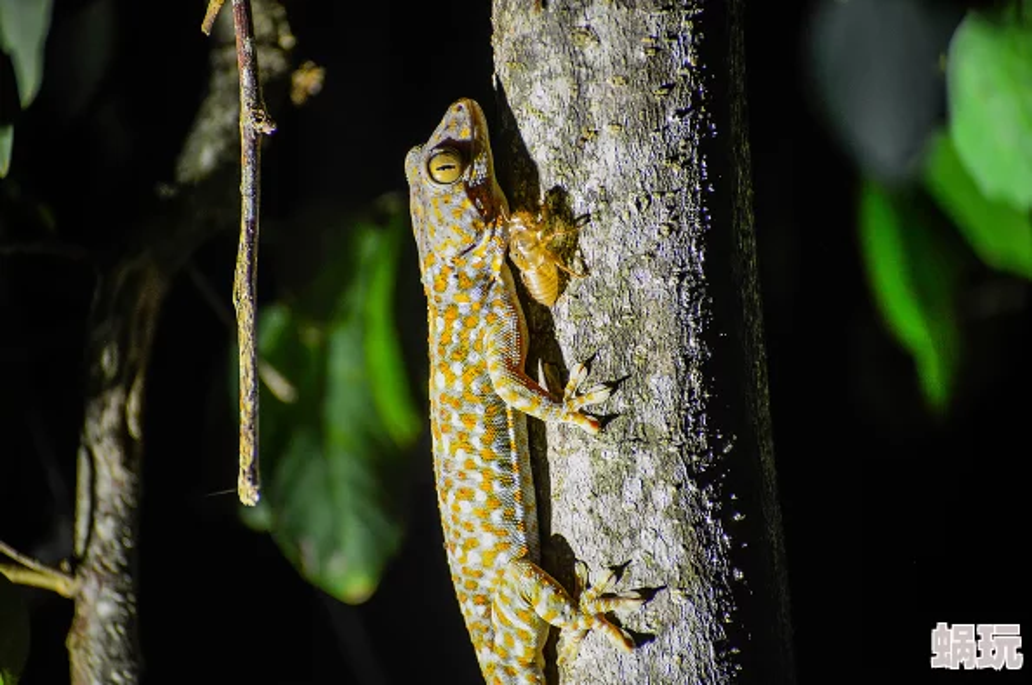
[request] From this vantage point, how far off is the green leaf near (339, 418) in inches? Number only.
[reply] 17
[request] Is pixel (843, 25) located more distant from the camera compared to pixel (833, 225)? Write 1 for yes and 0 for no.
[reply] 0
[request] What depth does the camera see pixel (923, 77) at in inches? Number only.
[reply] 15
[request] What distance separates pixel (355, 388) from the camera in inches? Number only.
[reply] 17
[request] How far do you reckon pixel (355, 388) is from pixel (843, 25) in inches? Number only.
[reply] 7
